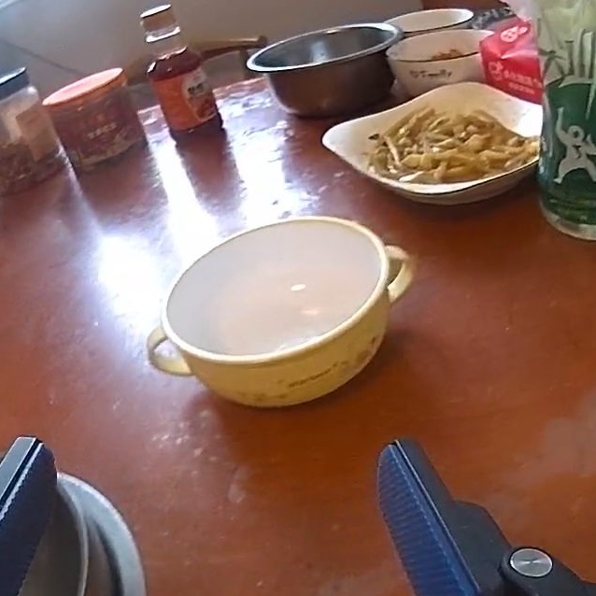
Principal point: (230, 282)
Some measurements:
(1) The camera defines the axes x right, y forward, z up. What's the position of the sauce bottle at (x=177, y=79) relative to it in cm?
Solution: (-4.7, 57.3, 22.5)
